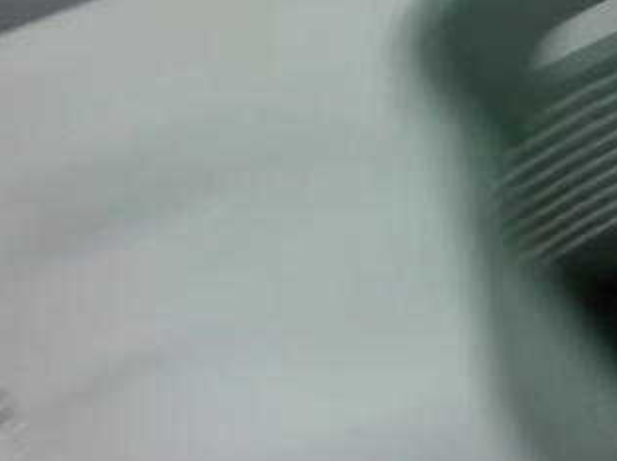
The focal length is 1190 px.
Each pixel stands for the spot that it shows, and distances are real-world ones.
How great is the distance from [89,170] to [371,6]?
0.589 feet

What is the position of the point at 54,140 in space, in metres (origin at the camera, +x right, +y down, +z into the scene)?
(-0.128, -0.046, 0.620)

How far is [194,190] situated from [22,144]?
97 millimetres

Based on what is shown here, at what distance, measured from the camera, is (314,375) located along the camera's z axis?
20.08 inches

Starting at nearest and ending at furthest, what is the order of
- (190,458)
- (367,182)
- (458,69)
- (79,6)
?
(458,69) → (190,458) → (367,182) → (79,6)

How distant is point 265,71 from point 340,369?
19.3 cm

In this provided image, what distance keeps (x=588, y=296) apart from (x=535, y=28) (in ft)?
0.501

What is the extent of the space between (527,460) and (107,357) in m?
0.187

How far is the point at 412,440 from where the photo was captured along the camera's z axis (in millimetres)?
484

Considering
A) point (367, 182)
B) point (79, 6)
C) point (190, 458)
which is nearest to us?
point (190, 458)

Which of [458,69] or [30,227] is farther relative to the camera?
[30,227]

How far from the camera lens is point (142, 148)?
23.97 inches

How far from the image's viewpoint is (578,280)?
517mm

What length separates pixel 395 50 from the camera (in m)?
0.634

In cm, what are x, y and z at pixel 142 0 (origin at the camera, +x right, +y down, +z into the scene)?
(-9.3, -13.0, 68.5)

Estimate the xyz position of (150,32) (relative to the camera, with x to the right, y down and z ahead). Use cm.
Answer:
(-8.6, -10.9, 66.6)

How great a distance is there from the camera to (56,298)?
0.555 m

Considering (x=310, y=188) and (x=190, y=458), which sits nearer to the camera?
(x=190, y=458)

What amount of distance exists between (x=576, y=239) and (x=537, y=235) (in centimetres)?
2.5

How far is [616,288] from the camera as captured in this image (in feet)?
1.683

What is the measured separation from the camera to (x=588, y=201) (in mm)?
495

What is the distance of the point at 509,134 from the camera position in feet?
1.461

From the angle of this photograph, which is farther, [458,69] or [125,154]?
[125,154]
